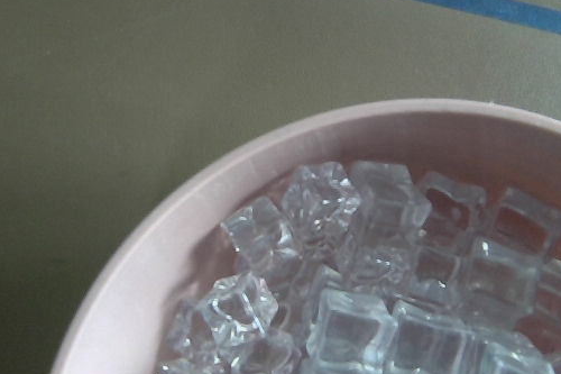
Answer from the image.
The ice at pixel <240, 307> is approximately 23 millimeters in width.
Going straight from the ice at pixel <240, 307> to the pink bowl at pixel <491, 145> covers 97 millimeters.
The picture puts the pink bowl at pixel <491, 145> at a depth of 152 millimeters.
